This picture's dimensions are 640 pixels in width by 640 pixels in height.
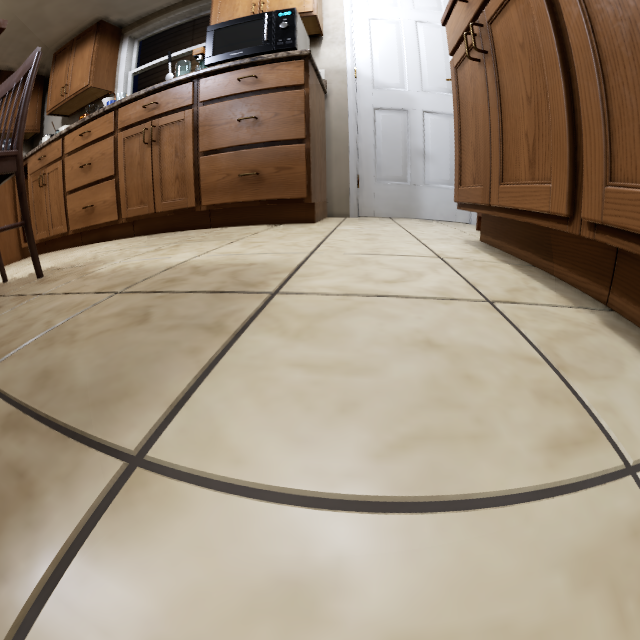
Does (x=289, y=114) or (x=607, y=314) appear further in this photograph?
(x=289, y=114)

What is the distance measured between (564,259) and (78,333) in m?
0.861

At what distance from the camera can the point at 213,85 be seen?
113.9 centimetres

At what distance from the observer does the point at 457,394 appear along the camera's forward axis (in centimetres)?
19.4

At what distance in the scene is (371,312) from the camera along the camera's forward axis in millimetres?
340

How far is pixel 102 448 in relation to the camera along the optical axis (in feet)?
0.470

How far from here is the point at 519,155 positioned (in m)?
0.461

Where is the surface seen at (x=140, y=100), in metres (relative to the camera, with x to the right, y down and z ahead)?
(-1.035, -1.266, 1.186)

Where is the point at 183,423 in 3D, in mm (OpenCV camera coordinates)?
(-87, 66, 171)

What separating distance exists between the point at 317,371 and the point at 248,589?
0.164 meters

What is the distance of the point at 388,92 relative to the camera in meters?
1.559

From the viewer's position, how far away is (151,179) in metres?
1.376

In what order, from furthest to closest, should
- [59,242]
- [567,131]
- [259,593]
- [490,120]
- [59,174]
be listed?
[59,242]
[59,174]
[490,120]
[567,131]
[259,593]

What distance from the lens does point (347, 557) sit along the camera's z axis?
0.095 m

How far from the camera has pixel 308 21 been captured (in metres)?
1.235

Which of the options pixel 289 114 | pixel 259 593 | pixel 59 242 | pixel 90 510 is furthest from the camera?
pixel 59 242

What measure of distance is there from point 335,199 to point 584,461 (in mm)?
1992

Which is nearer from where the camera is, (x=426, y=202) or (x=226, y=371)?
(x=226, y=371)

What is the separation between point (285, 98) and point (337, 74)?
76.7cm

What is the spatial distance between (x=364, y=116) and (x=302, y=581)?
215.4cm

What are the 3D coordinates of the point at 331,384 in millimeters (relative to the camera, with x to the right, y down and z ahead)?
(8, 46, 213)

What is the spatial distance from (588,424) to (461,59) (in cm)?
105.6

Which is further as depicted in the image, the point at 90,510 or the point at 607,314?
the point at 607,314
